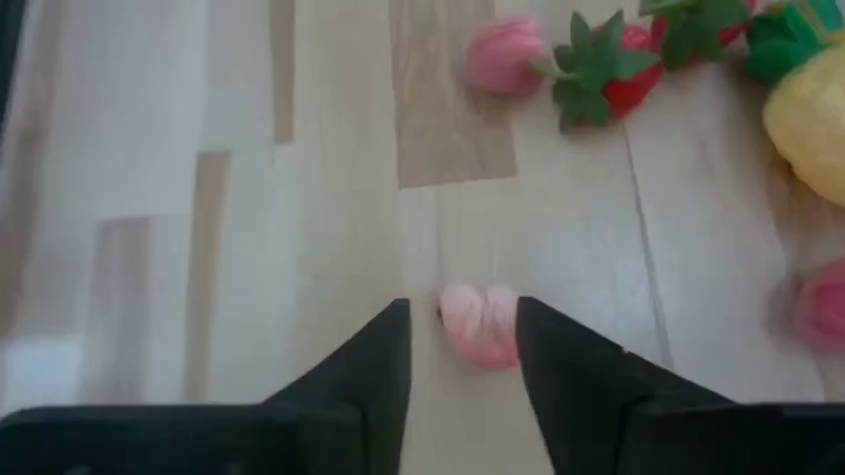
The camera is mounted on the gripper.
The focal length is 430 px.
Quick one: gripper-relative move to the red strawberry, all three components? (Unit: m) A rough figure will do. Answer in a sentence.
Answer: The three-part move needed to put the fingertips on the red strawberry is 0.05 m right, 0.06 m up and 0.06 m forward.
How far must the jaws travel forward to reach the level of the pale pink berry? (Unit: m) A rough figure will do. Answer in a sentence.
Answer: Along where the gripper points, the separation between its tips and the pale pink berry is 0.02 m.
